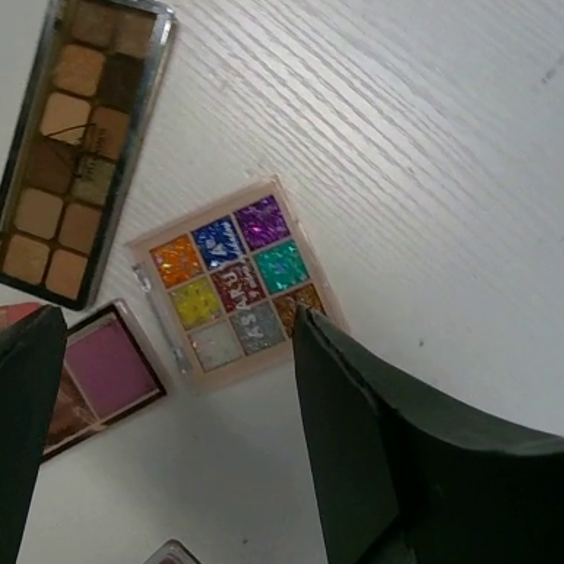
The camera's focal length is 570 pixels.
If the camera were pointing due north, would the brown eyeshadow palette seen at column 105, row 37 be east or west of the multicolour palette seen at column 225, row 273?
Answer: west
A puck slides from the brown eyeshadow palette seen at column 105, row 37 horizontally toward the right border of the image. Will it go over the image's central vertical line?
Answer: yes
